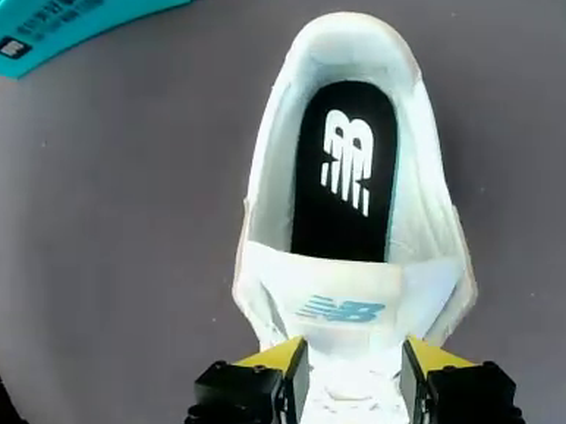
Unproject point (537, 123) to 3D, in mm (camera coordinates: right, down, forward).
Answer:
(197, -76, 177)

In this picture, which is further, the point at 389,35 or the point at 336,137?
the point at 336,137

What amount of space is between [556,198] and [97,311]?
446 millimetres

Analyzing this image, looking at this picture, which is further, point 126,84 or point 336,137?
point 126,84

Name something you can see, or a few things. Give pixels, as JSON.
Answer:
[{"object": "upright tongue", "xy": [343, 308]}]

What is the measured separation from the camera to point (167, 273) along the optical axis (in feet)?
0.819

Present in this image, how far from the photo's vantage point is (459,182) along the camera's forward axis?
195 mm

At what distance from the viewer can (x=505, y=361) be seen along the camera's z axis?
18.6 cm

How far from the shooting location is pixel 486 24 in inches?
7.23

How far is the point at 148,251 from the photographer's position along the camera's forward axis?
254 mm

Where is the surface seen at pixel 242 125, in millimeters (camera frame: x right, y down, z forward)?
(-33, -66, 230)

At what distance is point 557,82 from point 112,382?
0.546 m

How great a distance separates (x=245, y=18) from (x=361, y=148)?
167 mm

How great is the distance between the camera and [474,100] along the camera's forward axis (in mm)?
190

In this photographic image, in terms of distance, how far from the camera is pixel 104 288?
0.270 m

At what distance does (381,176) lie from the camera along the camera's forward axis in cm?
16.4

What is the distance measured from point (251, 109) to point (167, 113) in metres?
0.078
